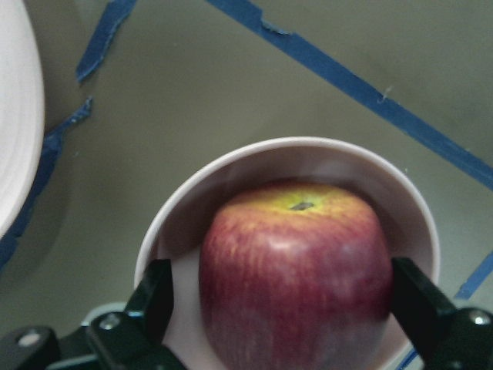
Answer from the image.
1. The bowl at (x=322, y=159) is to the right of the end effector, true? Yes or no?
yes
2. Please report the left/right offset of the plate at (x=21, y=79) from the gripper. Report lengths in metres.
0.100 m left
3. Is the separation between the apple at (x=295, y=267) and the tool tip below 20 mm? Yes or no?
no
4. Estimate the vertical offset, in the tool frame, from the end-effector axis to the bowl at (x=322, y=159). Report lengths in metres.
0.047 m up
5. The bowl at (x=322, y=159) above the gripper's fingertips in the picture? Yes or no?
yes
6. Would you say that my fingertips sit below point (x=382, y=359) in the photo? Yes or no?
no
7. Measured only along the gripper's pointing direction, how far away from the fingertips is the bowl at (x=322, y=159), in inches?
approximately 0.8 in
